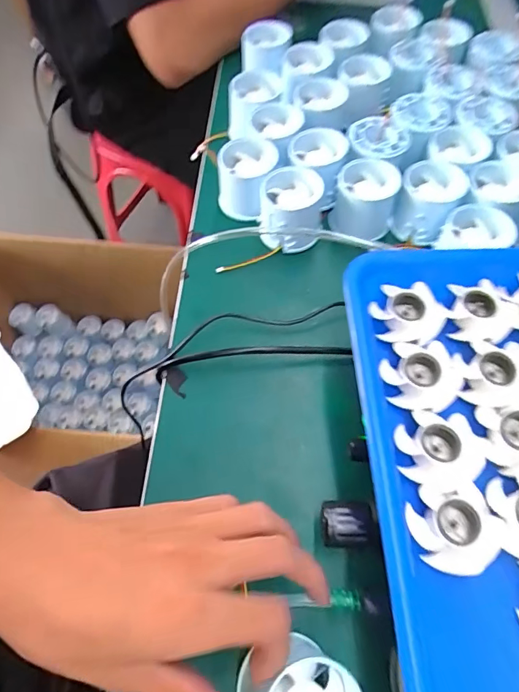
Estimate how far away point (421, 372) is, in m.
0.259
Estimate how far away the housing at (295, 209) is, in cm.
40.0
